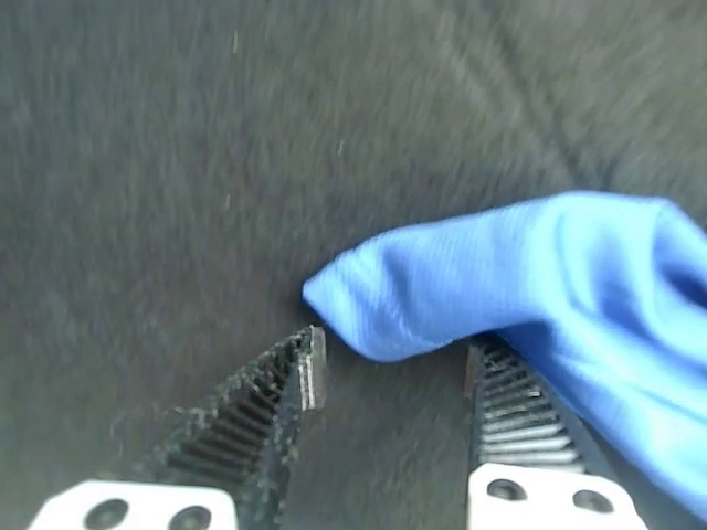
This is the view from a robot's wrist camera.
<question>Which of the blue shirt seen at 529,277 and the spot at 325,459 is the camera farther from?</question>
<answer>the spot at 325,459</answer>
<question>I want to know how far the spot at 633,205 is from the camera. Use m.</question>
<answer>around 0.129 metres</answer>
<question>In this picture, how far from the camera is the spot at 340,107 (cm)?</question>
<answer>around 15.3 centimetres</answer>
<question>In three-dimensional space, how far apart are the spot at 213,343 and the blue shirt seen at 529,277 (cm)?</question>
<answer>around 10.1 centimetres</answer>
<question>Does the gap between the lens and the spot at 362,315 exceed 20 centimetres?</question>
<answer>no</answer>
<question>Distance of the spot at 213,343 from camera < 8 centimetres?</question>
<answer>no</answer>
